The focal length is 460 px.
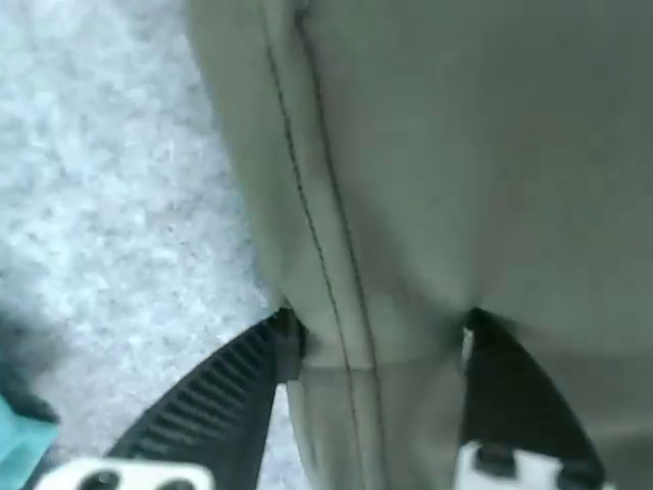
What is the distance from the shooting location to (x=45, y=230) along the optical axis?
106 millimetres

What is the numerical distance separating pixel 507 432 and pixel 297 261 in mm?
54

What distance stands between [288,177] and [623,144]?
66mm

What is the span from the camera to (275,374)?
115 mm

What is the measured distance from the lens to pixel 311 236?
0.10m

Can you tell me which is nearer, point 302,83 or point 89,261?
point 302,83

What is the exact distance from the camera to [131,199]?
10.3cm

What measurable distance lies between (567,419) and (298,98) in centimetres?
7.7

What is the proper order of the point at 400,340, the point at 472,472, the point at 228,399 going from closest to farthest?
the point at 472,472 → the point at 228,399 → the point at 400,340

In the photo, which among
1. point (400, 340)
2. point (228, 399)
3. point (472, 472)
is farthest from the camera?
point (400, 340)

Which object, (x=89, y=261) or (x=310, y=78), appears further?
(x=89, y=261)

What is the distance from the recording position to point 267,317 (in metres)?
0.12

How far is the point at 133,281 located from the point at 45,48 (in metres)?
0.05

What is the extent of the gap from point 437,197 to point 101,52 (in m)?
0.07

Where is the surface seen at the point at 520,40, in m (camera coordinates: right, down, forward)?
(0.035, -0.036, 0.082)

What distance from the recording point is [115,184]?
0.10m

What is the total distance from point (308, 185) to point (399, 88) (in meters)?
0.03

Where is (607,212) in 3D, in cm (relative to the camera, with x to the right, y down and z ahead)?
(5.9, -0.7, 9.6)

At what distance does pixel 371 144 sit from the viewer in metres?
0.09

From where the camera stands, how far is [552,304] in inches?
4.27

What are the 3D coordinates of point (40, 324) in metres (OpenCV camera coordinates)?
(-0.072, 0.020, 0.118)

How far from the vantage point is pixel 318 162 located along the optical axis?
0.306 feet

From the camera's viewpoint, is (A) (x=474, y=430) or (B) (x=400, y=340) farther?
(B) (x=400, y=340)
